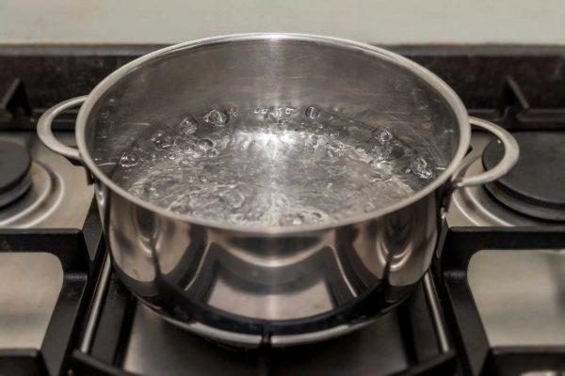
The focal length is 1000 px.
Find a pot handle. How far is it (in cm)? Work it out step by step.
Position in the image: (503, 163)
Edges: (473, 185), (506, 131)
Size in the image = √((506 − 473)² + (185 − 131)²) = 63 px
Actual size ≈ 3.8 cm
Depth = focal length × actual size ÷ size in the image = 1000 × 3.8 ÷ 63 = 60.3 cm
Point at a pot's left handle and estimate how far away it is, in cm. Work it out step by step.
Position in the image: (49, 133)
Edges: (58, 103), (58, 153)
Size in the image = 153 − 103 = 50 px
Actual size ≈ 3.0 cm
Depth = focal length × actual size ÷ size in the image = 1000 × 3.0 ÷ 50 = 60.0 cm
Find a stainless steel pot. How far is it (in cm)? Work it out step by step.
Position in the image: (279, 256)
Edges: (41, 139), (505, 173)
Size in the image = √((505 − 41)² + (173 − 139)²) = 465 px
Actual size ≈ 27.0 cm
Depth = focal length × actual size ÷ size in the image = 1000 × 27.0 ÷ 465 = 58.1 cm
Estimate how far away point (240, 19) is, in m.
0.78
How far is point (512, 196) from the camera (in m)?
0.71
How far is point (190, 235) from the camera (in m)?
0.54
